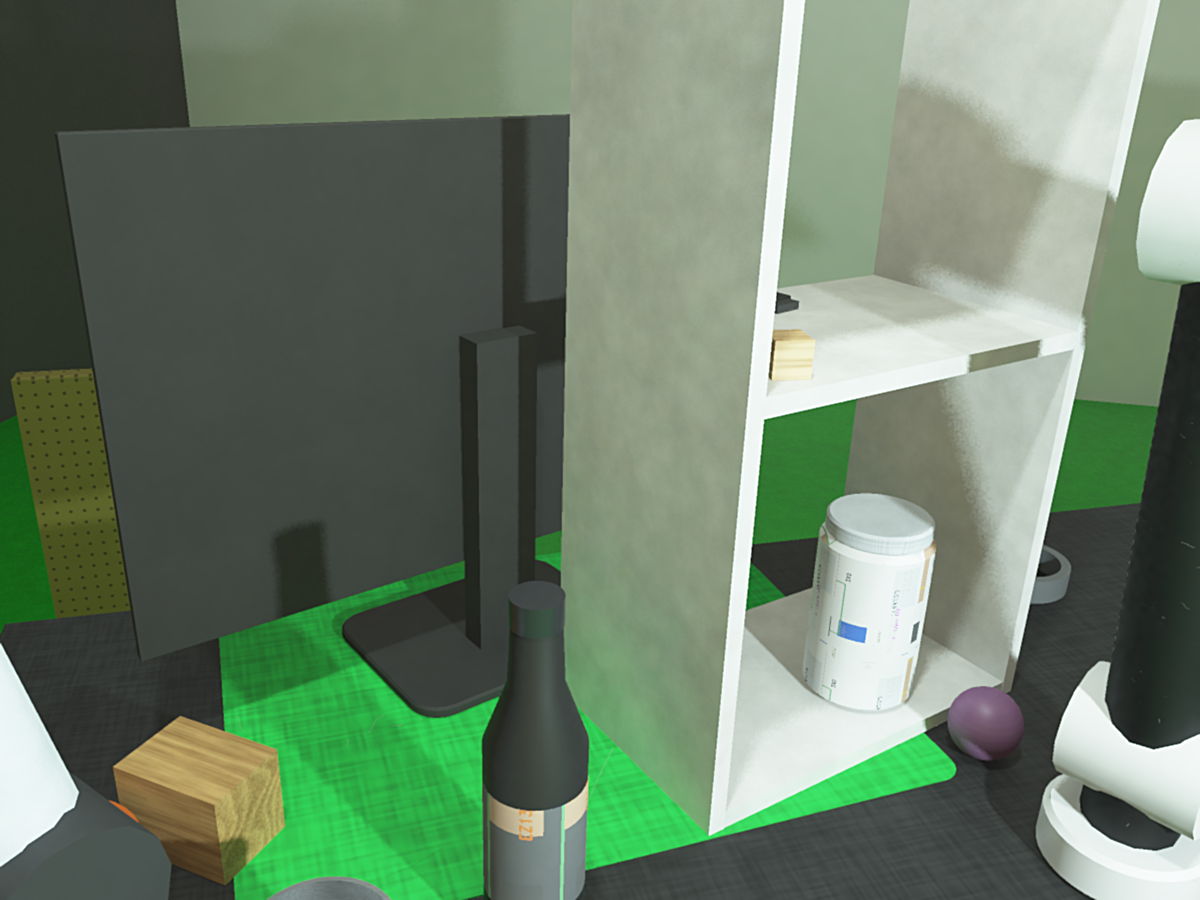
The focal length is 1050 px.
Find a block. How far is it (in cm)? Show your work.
Position in the image: (791, 355)
Opposite edges: (789, 379), (794, 329)
Apparent size = sqrt((794 - 789)**2 + (379 - 329)**2) = 50 px
True size ~ 3.0 cm
Distance = focal length * true size / apparent size = 1050 * 3.0 / 50 = 63.0 cm
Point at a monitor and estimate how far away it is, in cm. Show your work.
Position in the image: (330, 376)
Opposite edges: (311, 123), (328, 602)
Apparent size = sqrt((328 - 311)**2 + (602 - 123)**2) = 479 px
True size ~ 35.4 cm
Distance = focal length * true size / apparent size = 1050 * 35.4 / 479 = 77.6 cm
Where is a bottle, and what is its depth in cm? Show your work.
Position in the image: (535, 761)
Opposite edges: (482, 740), (588, 740)
Apparent size = 588 - 482 = 106 px
True size ~ 5.8 cm
Distance = focal length * true size / apparent size = 1050 * 5.8 / 106 = 57.5 cm
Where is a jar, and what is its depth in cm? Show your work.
Position in the image: (868, 601)
Opposite edges: (856, 710), (883, 495)
Apparent size = sqrt((883 - 856)**2 + (710 - 495)**2) = 217 px
True size ~ 16.8 cm
Distance = focal length * true size / apparent size = 1050 * 16.8 / 217 = 81.3 cm
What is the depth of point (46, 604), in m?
2.360
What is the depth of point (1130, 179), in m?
3.591
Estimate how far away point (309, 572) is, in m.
0.796
